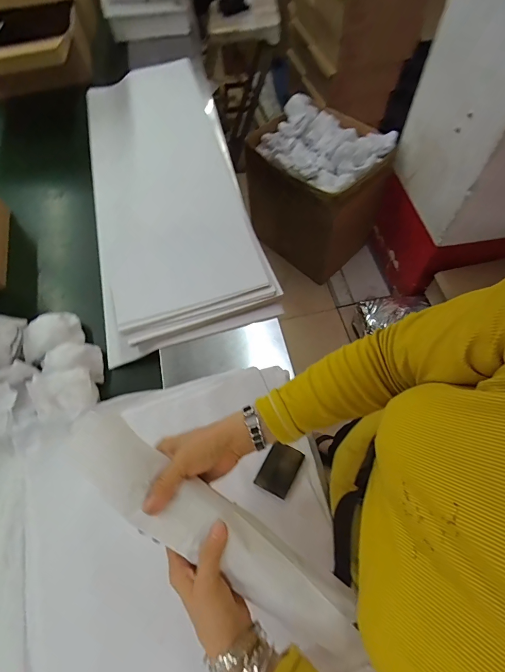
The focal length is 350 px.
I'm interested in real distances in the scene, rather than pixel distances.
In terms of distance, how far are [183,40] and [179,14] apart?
66mm

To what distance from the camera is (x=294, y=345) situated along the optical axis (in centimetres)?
147.6

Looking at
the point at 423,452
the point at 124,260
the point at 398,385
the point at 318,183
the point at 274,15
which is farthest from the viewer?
the point at 274,15

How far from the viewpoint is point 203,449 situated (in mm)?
360

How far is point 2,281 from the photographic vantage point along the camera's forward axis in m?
0.746

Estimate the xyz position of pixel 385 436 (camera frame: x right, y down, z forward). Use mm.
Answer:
(107, 81, 284)

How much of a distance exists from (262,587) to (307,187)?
1.133 meters

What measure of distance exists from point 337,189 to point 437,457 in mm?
1063

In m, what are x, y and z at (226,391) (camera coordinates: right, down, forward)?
(-0.041, 0.089, 0.561)

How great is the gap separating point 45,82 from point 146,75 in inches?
13.52

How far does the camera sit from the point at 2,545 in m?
0.474

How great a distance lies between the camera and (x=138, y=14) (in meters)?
1.131

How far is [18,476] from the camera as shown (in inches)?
20.29

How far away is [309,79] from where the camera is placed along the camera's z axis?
170.1cm

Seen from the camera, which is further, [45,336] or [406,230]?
[406,230]

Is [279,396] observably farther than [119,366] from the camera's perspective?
No

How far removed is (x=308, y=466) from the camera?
0.509 m

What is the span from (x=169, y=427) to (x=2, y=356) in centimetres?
34.3

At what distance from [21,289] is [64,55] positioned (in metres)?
0.650

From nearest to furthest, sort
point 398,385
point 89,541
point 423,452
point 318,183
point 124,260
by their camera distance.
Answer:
1. point 423,452
2. point 398,385
3. point 89,541
4. point 124,260
5. point 318,183

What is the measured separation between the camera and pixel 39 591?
18.19 inches

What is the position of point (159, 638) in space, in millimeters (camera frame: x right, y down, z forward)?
(-122, 399, 462)

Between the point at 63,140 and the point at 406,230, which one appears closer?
the point at 63,140
